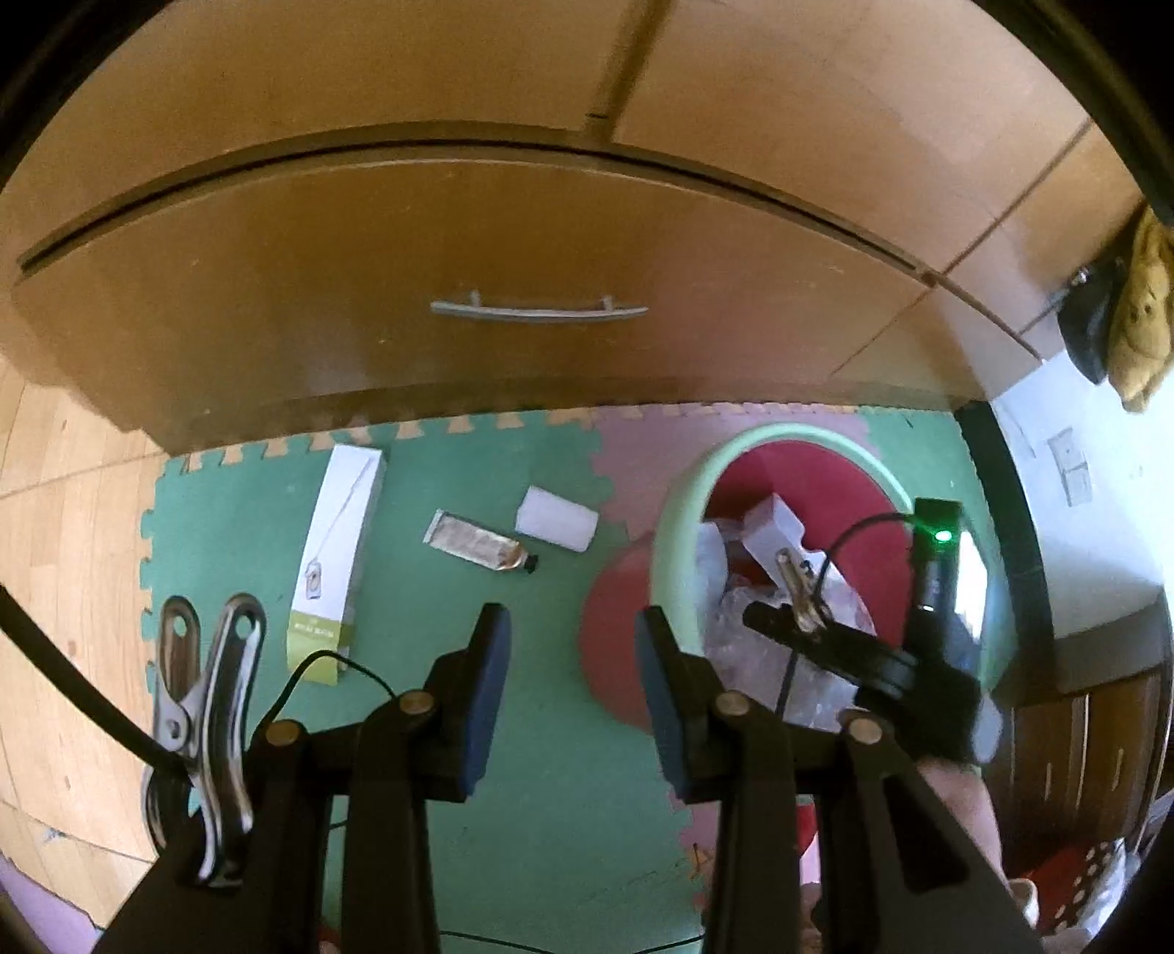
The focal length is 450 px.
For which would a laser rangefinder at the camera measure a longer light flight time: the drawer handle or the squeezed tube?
the squeezed tube
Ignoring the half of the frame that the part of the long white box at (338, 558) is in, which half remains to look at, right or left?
right
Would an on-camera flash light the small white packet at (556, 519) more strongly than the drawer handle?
no
